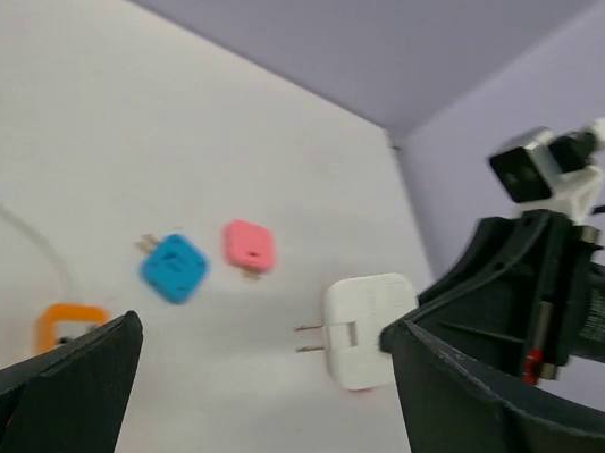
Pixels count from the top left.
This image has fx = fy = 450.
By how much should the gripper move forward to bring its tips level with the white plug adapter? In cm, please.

approx. 6.7 cm

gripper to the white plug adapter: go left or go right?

right

